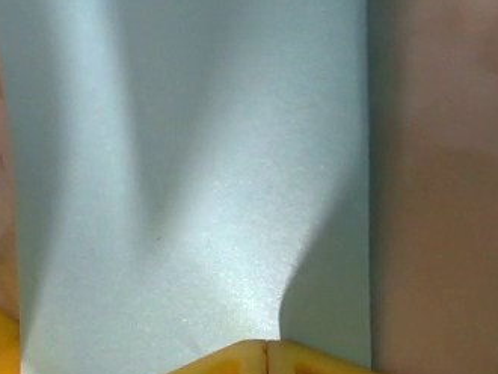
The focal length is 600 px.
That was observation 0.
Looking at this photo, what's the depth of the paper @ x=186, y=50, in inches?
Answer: 3.5 in
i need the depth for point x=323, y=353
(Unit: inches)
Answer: 3.4 in
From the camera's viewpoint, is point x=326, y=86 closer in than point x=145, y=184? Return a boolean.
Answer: true
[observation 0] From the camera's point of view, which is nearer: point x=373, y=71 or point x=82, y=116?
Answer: point x=373, y=71
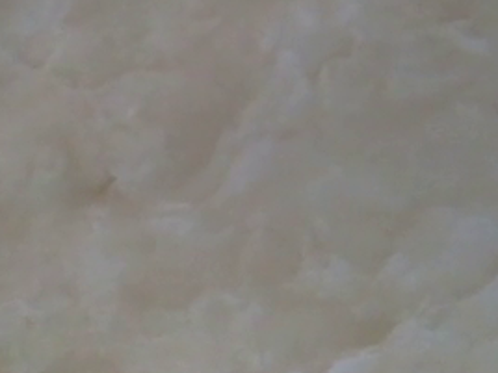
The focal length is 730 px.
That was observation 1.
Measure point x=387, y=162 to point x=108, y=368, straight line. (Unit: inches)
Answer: 4.8 in
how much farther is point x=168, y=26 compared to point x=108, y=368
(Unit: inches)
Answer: 1.7 in
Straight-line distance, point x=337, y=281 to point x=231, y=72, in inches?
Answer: 3.6 in
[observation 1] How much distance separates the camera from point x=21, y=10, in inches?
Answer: 13.1 in
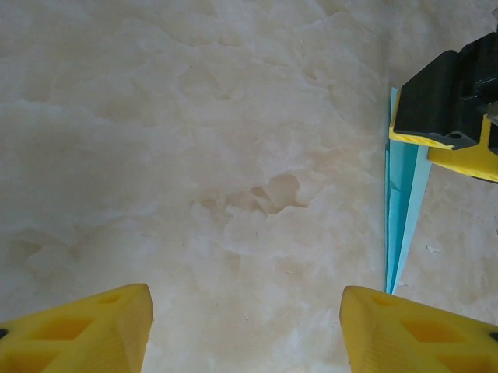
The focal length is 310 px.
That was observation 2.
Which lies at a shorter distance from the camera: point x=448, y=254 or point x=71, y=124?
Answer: point x=71, y=124
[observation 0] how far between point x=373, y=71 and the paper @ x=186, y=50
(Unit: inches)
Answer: 1.3 in
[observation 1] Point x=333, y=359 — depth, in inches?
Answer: 9.3 in
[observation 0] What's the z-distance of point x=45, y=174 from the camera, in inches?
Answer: 5.1 in
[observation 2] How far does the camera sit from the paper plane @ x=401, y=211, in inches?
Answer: 10.2 in
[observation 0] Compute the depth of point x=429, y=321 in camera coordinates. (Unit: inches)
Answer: 2.9 in
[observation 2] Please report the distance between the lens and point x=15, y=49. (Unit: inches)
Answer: 6.4 in
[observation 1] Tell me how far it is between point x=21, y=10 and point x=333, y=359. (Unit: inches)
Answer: 8.4 in
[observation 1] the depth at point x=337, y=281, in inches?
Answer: 9.6 in
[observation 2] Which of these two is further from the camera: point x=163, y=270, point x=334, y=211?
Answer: point x=334, y=211
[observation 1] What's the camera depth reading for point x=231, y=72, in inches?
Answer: 11.2 in
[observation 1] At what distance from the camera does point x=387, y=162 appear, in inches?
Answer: 9.9 in
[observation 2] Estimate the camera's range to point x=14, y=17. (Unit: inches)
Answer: 6.6 in
